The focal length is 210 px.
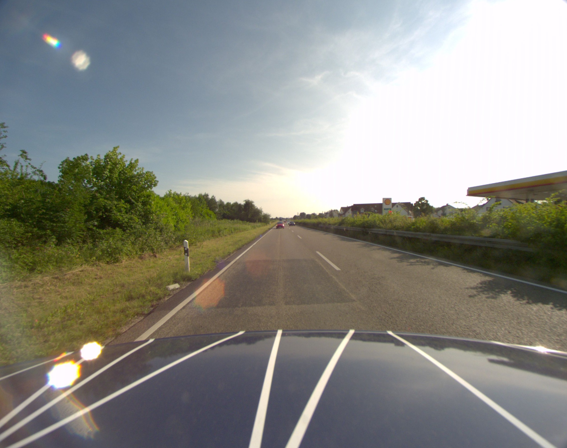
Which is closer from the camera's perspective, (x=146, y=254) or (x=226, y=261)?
(x=226, y=261)

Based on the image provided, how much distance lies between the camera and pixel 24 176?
875 cm

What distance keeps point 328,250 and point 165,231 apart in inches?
398

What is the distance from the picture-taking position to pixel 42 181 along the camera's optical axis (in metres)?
8.05

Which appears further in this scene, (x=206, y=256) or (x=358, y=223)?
(x=358, y=223)

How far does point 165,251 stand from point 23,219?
214 inches

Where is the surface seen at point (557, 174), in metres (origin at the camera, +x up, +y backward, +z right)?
(4.36, -19.13, 24.05)

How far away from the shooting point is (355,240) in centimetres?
1575

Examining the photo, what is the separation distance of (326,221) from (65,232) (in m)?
27.9

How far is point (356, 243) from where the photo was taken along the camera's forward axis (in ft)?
45.0

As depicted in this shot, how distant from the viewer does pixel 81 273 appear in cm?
713

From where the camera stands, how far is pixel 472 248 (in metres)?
8.00

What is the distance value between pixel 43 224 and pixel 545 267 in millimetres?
15752

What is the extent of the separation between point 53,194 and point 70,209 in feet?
4.01

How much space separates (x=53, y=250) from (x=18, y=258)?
1.58m

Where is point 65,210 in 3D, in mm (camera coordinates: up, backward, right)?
(587, -9396, -9796)

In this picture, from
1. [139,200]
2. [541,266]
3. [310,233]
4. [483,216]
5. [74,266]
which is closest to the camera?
[541,266]

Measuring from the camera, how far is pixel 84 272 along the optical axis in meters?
7.34

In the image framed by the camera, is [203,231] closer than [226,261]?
No

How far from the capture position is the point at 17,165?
9.60m

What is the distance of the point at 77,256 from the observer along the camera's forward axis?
23.8ft

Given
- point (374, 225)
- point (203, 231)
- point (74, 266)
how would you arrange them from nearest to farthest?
point (74, 266)
point (374, 225)
point (203, 231)

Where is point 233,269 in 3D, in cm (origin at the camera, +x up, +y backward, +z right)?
(-163, -755, -178)
